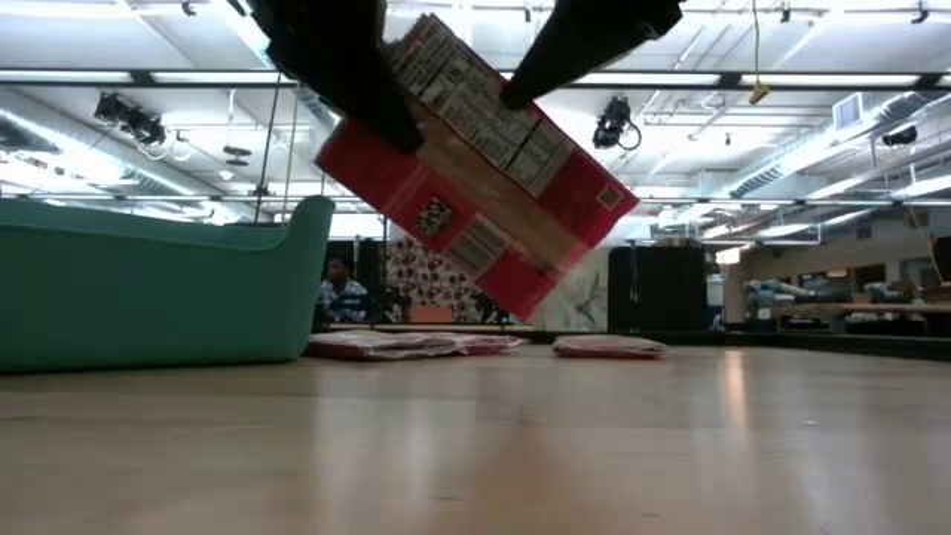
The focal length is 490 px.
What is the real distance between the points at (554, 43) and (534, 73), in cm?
1.8
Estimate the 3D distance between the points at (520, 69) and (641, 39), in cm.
6.2
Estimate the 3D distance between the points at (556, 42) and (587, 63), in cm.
2.0
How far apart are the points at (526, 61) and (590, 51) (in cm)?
3.3
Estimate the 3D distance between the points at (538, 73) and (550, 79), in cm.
0.7
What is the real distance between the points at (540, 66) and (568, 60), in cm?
1.5
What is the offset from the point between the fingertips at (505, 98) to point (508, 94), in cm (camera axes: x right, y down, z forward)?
0.1, 0.0, -0.6
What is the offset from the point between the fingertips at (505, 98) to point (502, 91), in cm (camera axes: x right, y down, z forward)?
-0.2, -0.2, -0.6
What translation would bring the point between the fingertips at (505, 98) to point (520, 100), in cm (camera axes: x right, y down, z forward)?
0.8, 0.3, -0.7
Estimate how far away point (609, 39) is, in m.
0.24
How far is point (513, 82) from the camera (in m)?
0.27
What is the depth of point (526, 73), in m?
0.26
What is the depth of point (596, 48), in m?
0.25
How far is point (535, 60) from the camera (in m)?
0.26
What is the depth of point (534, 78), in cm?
26.2
